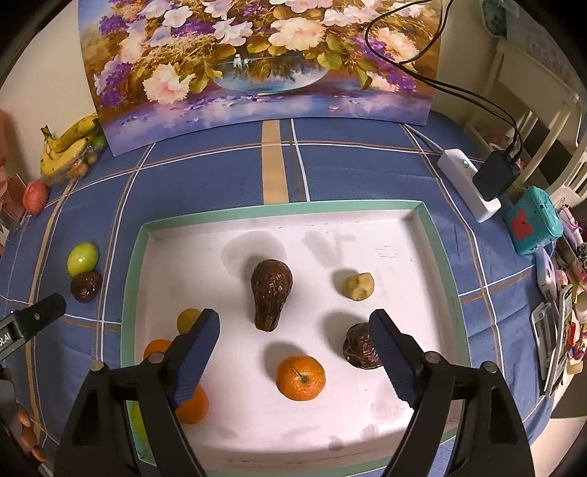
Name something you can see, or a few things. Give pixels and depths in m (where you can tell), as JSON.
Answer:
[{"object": "dark pear-shaped fruit", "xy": [270, 292], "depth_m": 0.163}, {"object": "flower painting", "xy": [257, 66], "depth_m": 0.236}, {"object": "green fruit", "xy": [83, 259]}, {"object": "round dark fruit", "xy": [361, 350], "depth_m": 0.141}, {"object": "white tray", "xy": [279, 211], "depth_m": 0.203}, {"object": "white power strip", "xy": [470, 184], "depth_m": 0.228}]

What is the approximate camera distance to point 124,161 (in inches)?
11.15

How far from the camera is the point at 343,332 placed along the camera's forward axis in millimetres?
175

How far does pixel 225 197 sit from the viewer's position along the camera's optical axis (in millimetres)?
232

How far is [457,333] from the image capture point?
0.15 m

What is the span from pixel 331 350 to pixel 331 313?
0.03 m

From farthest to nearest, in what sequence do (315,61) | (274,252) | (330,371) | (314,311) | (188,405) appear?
(315,61) → (274,252) → (314,311) → (330,371) → (188,405)

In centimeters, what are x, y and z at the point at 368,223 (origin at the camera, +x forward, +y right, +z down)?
(22.1, 7.7, -2.9)

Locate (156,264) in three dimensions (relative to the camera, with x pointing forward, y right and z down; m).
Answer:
(0.202, -0.140, 0.012)

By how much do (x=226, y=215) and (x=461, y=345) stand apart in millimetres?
245

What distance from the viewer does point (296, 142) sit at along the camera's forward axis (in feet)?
0.91

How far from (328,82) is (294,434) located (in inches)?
16.65

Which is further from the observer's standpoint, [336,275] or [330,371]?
[336,275]

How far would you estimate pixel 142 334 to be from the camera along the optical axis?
6.58 inches

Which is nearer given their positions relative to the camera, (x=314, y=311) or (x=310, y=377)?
(x=310, y=377)

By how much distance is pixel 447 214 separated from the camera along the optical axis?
0.23 meters

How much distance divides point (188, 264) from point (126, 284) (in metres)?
0.07

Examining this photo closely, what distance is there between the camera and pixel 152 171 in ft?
0.86
